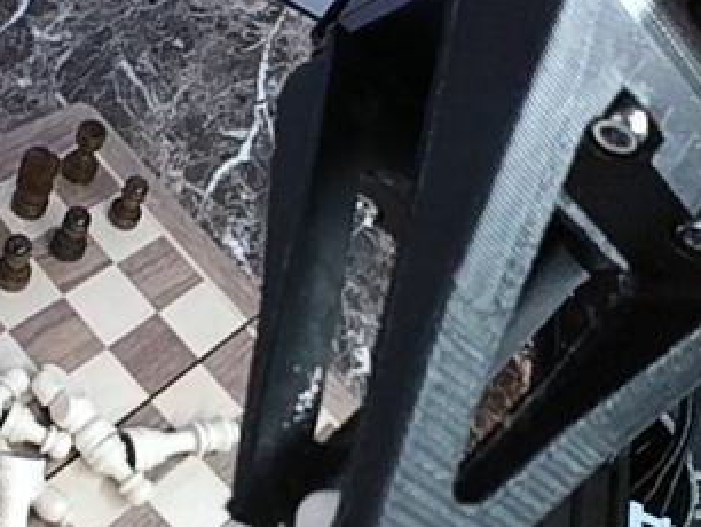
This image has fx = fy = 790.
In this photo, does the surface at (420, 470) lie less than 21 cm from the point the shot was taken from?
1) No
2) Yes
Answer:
2
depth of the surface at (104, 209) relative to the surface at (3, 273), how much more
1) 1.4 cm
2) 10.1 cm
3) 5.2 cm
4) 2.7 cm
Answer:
3
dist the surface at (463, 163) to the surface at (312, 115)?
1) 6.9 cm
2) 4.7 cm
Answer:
2
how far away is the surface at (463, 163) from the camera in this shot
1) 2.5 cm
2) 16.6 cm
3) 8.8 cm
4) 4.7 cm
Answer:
3
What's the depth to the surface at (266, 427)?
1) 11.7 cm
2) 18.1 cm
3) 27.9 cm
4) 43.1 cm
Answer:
1
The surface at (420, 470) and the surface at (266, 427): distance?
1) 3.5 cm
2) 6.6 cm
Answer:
1
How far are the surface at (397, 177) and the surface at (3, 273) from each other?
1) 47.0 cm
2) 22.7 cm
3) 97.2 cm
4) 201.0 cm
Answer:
2
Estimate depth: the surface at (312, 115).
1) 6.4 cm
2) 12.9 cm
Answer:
2
